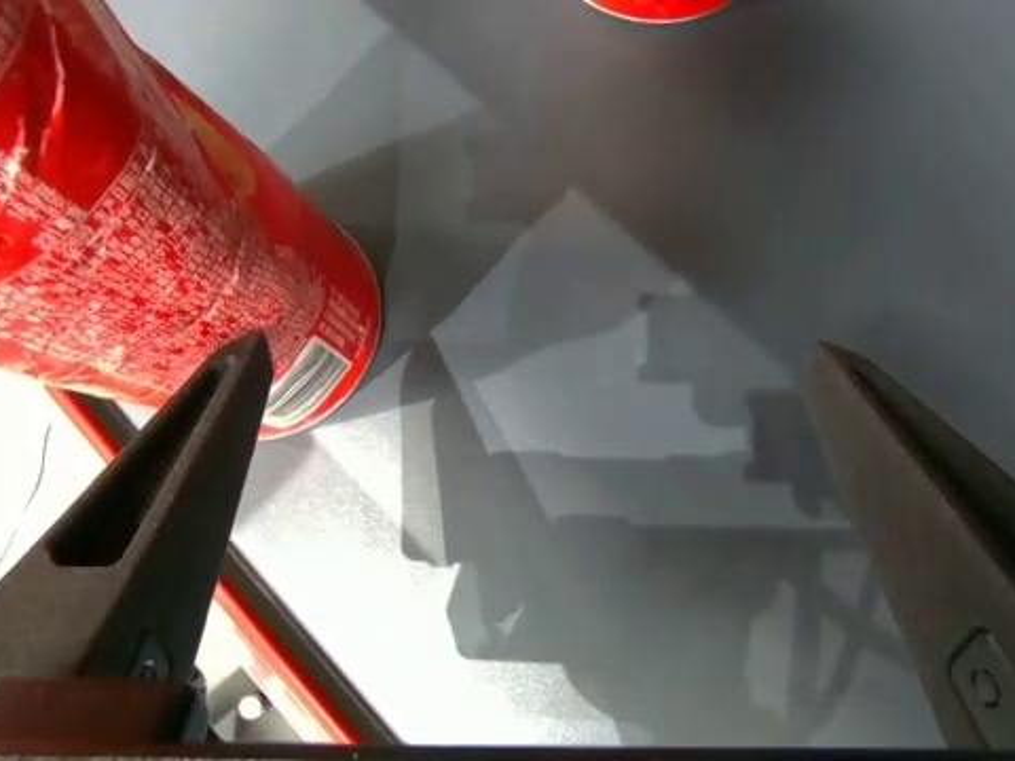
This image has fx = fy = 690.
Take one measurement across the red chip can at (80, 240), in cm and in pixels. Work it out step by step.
Physical span ≈ 5.5 cm
Edges: (46, 380), (129, 41)
Apparent span = √((129 - 46)² + (380 - 41)²) = 349 px
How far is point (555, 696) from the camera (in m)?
0.18
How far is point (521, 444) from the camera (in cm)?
19.9
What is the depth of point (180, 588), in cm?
8.5
